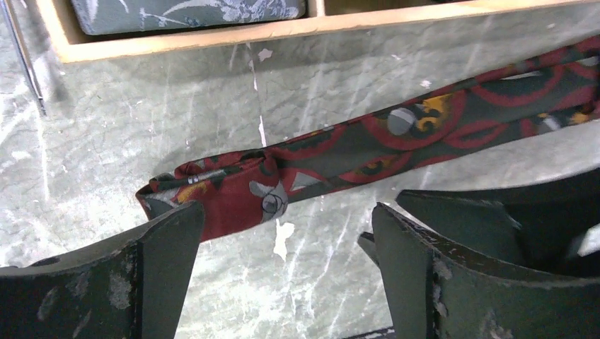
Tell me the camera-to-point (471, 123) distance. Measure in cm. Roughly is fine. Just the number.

21

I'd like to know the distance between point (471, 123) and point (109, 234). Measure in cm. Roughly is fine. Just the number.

26

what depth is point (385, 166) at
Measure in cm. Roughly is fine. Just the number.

22

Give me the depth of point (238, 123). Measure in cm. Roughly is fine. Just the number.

20

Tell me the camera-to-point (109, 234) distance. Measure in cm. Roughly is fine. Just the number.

21

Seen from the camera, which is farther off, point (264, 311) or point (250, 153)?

point (264, 311)

